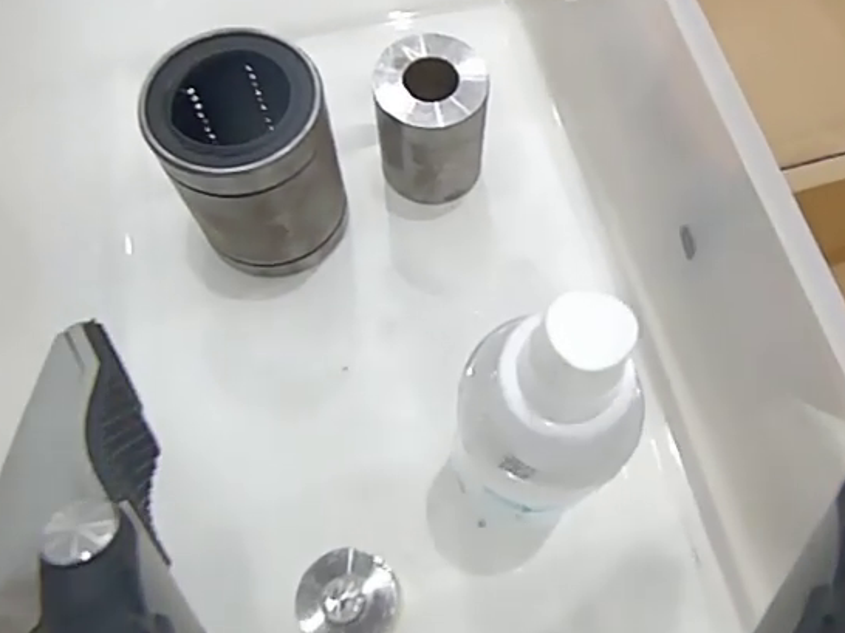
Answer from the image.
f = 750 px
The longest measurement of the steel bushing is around 6.1 cm.
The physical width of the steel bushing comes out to 3.4 cm.
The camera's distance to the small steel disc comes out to 22.6 cm.
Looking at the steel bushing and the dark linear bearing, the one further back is the steel bushing.
